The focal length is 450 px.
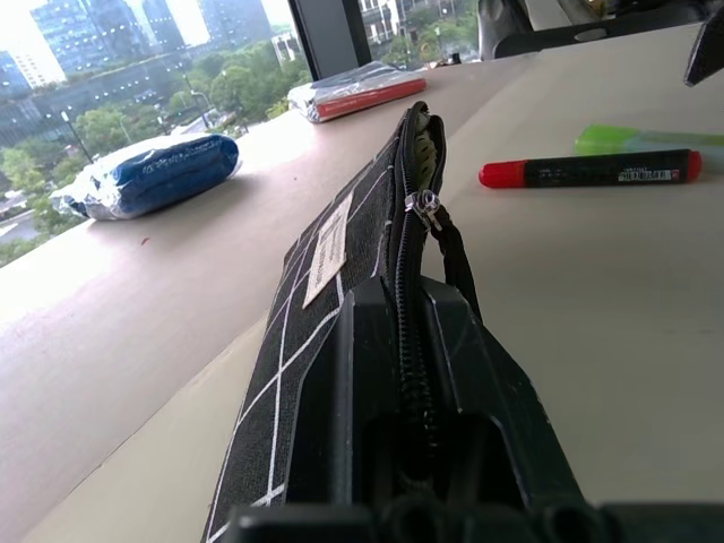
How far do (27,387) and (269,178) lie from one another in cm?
30.3

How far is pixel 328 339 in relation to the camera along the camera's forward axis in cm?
7.4

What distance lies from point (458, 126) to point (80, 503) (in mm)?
419

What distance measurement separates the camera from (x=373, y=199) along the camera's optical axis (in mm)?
142

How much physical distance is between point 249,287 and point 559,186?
0.699ft

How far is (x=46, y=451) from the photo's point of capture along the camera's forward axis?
229mm

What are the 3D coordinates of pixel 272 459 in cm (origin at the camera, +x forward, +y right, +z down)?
(12.6, -2.5, 5.0)

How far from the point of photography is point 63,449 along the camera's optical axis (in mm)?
226

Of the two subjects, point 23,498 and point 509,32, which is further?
point 509,32

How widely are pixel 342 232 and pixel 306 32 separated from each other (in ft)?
2.819

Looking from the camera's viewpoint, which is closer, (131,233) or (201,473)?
(201,473)

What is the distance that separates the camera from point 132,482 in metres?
0.195

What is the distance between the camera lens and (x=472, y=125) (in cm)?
43.8

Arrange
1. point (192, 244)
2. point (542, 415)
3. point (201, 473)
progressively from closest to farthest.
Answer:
1. point (542, 415)
2. point (201, 473)
3. point (192, 244)

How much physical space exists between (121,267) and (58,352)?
11.6 centimetres

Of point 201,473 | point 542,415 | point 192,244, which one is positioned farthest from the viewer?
point 192,244

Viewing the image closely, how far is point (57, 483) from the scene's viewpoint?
208 millimetres

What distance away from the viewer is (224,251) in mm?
371

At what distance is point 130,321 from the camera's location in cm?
32.1

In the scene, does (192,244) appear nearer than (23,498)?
No

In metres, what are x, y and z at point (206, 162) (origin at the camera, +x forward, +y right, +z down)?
(0.516, -0.176, -0.135)

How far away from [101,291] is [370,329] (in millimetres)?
383

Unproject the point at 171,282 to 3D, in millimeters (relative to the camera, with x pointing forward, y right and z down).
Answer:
(354, -148, 2)
